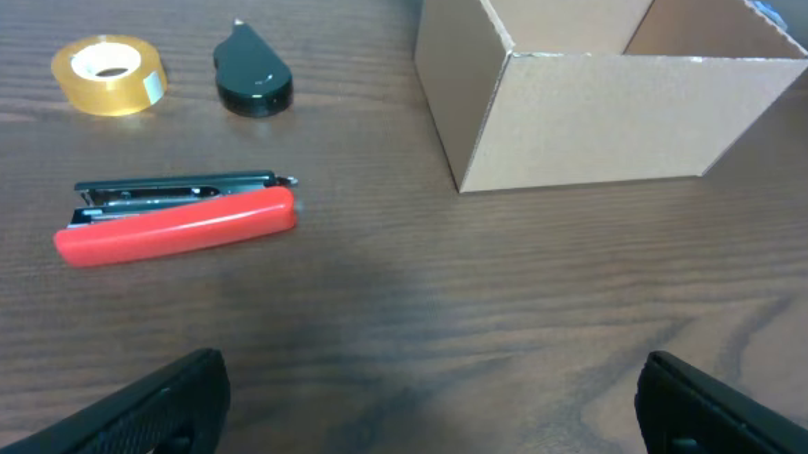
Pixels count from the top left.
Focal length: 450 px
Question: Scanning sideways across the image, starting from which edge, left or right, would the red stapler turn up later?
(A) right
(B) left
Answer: (A)

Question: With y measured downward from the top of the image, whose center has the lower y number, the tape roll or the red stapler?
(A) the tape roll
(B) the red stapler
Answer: (A)

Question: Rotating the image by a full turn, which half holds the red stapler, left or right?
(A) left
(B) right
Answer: (A)

